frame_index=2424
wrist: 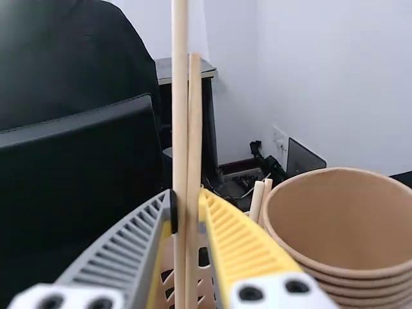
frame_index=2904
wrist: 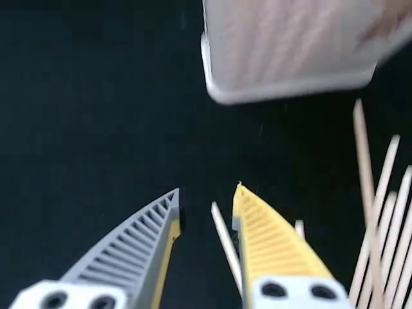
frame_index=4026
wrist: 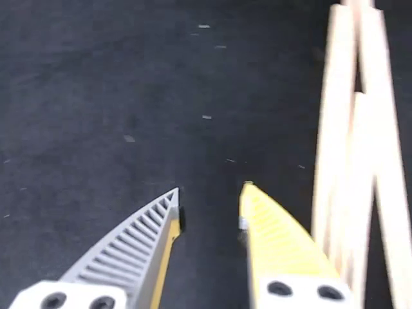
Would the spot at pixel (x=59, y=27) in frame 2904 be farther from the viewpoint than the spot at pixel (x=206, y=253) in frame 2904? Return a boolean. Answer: True
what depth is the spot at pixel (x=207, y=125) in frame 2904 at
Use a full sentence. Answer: Measured from the camera, the spot at pixel (x=207, y=125) in frame 2904 is 24.0 cm away.
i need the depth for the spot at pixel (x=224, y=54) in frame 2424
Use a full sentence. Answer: The camera sees the spot at pixel (x=224, y=54) in frame 2424 at a depth of 157.2 cm.
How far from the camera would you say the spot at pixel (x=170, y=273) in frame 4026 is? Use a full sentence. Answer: Judging by eye, the spot at pixel (x=170, y=273) in frame 4026 is 15.4 cm from the camera.
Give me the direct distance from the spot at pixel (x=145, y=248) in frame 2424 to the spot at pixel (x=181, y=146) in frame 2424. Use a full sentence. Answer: Measured in 3D, the distance from the spot at pixel (x=145, y=248) in frame 2424 to the spot at pixel (x=181, y=146) in frame 2424 is 4.9 cm.
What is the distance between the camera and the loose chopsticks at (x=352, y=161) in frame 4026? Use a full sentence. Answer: Measured from the camera, the loose chopsticks at (x=352, y=161) in frame 4026 is 15.5 cm away.
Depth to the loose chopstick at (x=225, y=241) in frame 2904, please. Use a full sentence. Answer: From where the picture was taken, the loose chopstick at (x=225, y=241) in frame 2904 is about 21.7 cm away.
